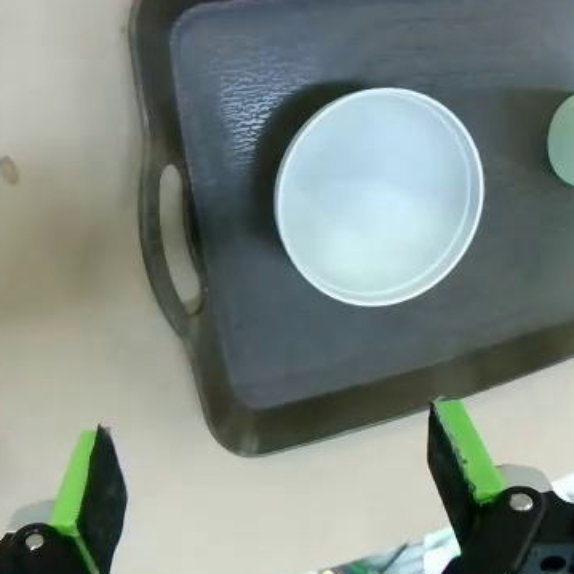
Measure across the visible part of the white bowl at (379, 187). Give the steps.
Actual size ≈ 11.3 cm
Opposite edges: (379, 88), (379, 304)
Size in pixels = 304 - 88 = 216 px
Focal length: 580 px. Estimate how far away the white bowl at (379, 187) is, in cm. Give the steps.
Distance = focal length · actual size / size in pixels = 580 · 11.3 / 216 = 30.3 cm
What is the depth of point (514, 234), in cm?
38.7
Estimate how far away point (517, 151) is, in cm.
37.2
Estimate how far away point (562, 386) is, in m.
0.448
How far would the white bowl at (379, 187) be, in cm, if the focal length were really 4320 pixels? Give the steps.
Distance = focal length · actual size / size in pixels = 4320 · 11.3 / 216 = 226.0 cm
